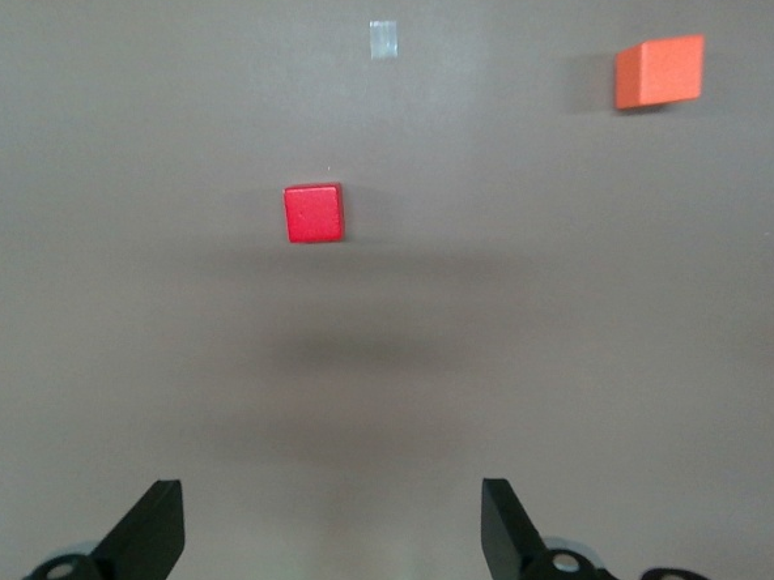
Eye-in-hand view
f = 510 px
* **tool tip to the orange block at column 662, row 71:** 44.2cm
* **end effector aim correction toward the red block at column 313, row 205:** 3.7cm left; 12.1cm up
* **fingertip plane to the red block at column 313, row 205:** 30.6cm
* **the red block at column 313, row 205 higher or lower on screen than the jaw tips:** higher
